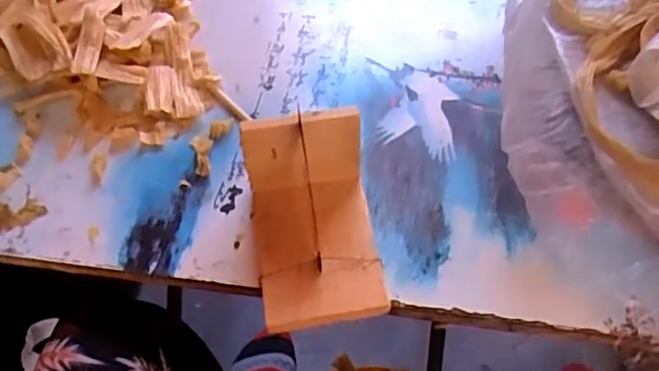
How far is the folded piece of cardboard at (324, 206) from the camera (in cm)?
37.6
